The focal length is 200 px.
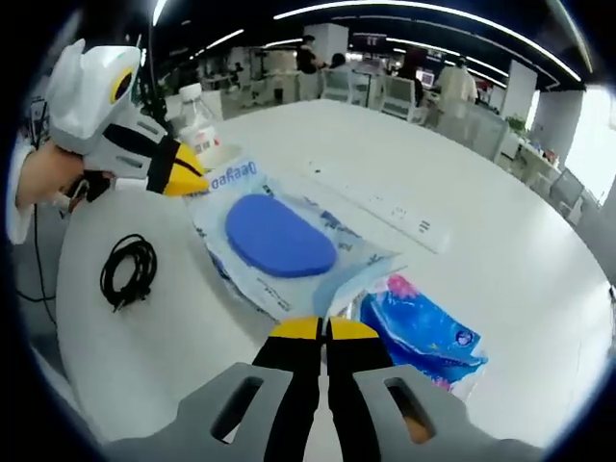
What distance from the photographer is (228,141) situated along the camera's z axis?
0.454m

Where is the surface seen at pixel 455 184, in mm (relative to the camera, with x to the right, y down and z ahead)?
(291, -87, 359)

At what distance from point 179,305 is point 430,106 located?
10.138 feet

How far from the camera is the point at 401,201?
0.987 feet

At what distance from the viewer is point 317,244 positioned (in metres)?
0.169

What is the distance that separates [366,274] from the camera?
0.131 m

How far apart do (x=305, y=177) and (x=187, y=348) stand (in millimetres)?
297

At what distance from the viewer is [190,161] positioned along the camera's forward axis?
162 millimetres

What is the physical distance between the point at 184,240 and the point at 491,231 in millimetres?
481

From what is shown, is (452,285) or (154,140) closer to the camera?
(154,140)

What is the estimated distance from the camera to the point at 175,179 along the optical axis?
0.143 metres

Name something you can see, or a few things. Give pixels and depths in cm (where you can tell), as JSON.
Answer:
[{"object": "package", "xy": [279, 237], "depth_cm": 16.7}, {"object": "blue tissue pack", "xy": [423, 332], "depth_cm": 14.3}, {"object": "coiled black cable", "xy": [125, 269]}]

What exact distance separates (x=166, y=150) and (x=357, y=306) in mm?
218

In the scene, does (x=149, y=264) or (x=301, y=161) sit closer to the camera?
(x=149, y=264)

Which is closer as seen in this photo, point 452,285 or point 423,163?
point 452,285

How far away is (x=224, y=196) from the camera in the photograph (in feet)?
0.640

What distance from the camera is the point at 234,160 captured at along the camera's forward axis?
208 mm

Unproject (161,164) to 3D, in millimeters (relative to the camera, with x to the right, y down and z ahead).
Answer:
(-136, -53, 132)
